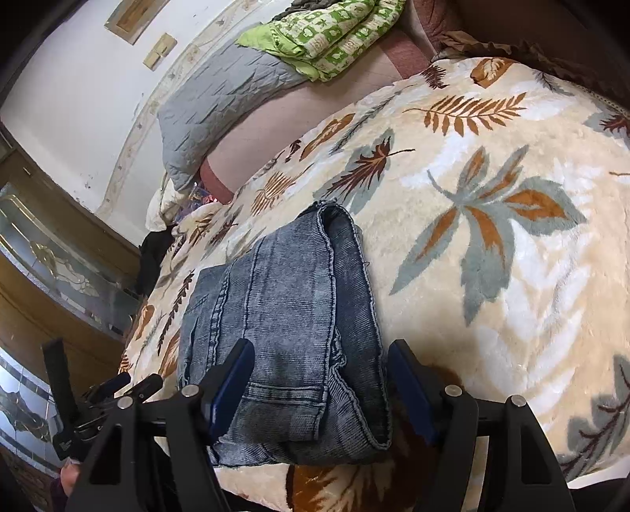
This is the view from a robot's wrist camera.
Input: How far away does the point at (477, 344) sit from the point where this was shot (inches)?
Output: 4.3 inches
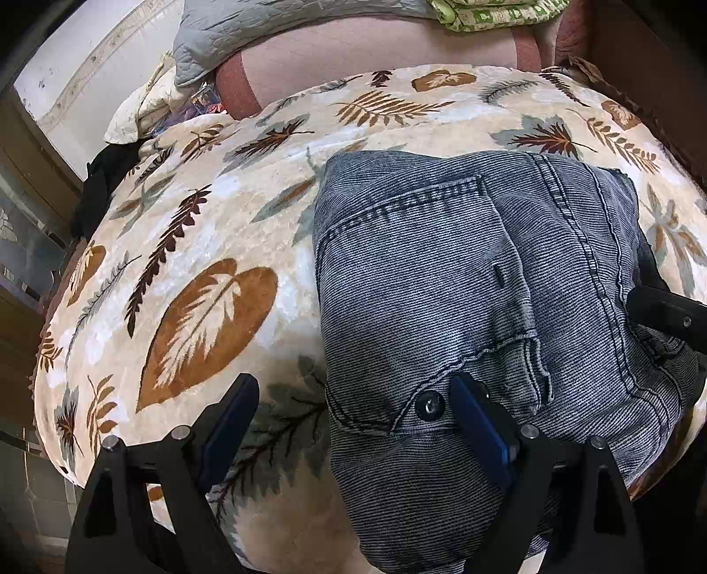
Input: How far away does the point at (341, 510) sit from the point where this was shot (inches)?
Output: 4.5 inches
